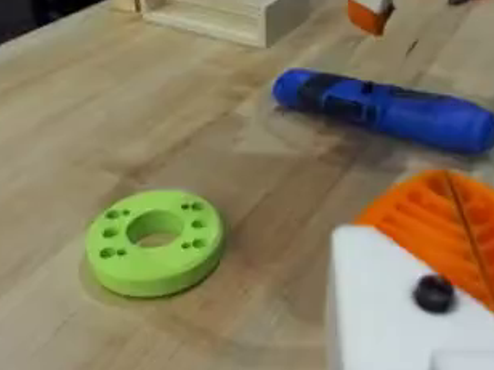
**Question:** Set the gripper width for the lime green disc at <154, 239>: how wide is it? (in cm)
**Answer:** 8.7 centimeters.

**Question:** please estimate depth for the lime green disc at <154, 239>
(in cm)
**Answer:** 40.4 centimeters.

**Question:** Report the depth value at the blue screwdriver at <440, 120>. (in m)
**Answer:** 0.484 meters.

